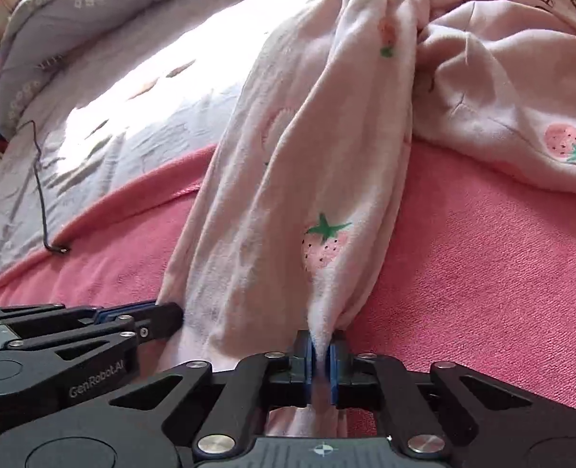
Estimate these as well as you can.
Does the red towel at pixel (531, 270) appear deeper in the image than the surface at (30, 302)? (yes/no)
No.
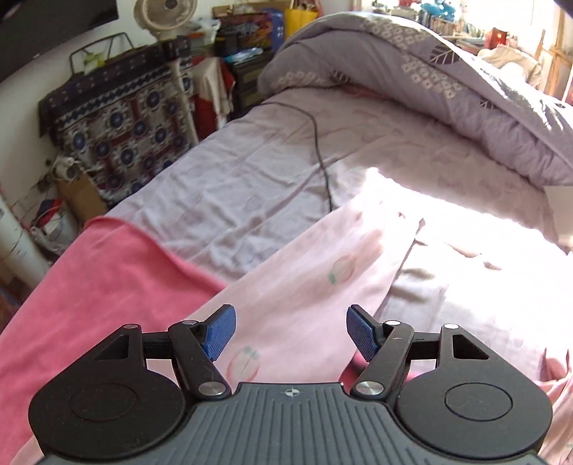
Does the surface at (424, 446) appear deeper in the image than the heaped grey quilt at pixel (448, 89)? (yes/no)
No.
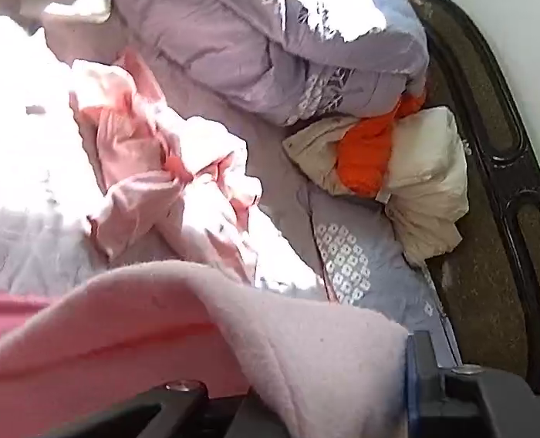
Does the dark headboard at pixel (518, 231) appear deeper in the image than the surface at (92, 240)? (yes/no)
Yes.
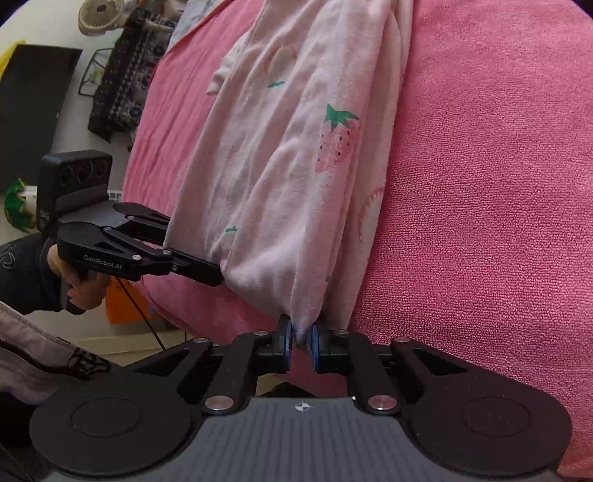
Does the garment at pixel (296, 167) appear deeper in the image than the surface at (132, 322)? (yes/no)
No.
